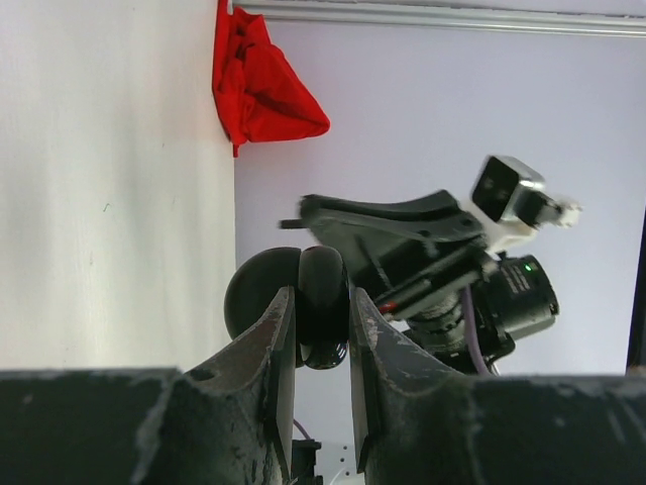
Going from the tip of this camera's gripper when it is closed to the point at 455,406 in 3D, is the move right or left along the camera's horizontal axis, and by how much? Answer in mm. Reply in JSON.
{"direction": "right", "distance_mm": 16}

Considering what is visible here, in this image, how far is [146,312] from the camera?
0.321 m

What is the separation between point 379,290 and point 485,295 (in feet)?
0.341

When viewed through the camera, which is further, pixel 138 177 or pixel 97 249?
pixel 138 177

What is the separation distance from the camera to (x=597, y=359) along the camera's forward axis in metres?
0.918

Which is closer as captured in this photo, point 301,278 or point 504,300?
point 301,278

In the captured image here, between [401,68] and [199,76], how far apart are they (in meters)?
0.472

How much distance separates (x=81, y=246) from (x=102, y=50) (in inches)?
4.93

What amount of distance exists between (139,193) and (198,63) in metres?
0.249

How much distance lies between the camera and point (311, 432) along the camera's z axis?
886mm

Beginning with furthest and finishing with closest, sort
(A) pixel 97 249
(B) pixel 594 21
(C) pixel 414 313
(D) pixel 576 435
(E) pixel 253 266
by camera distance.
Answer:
(B) pixel 594 21, (C) pixel 414 313, (A) pixel 97 249, (E) pixel 253 266, (D) pixel 576 435

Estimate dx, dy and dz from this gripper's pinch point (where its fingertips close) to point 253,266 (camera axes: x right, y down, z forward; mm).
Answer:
(-29, -9, 13)

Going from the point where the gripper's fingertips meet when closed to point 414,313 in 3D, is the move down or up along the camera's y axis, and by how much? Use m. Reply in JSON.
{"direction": "down", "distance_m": 0.033}

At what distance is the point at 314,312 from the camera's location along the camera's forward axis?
134mm

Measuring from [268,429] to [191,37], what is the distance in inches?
18.98

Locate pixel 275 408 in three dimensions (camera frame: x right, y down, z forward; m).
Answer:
(-0.011, 0.035, 0.082)

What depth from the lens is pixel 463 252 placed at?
0.269 meters

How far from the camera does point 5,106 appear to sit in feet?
0.543

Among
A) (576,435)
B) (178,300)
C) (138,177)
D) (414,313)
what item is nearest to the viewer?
(576,435)

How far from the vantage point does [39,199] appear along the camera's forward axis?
18.7 centimetres

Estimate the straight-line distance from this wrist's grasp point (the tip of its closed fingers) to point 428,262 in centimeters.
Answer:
14.0

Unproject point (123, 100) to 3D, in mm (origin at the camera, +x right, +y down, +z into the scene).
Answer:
(-146, -100, 277)

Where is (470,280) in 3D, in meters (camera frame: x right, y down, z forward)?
(0.100, 0.027, 0.277)

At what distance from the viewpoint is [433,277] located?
0.275 metres

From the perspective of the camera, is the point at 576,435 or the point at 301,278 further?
the point at 301,278

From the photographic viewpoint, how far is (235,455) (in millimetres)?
56

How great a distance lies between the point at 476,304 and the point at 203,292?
1.111 feet
